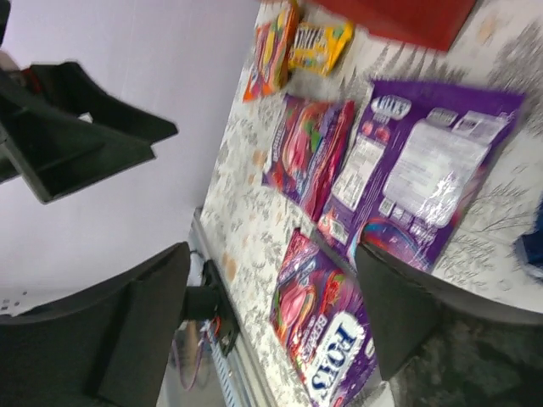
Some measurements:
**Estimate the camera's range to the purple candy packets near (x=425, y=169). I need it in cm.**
23.9 cm.

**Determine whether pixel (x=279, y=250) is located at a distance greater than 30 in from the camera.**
No.

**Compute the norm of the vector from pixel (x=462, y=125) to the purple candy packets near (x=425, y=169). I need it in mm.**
37 mm.

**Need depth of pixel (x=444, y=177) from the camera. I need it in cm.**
22.7 cm.

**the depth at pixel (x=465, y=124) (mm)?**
222 mm.

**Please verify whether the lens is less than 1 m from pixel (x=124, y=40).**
Yes.

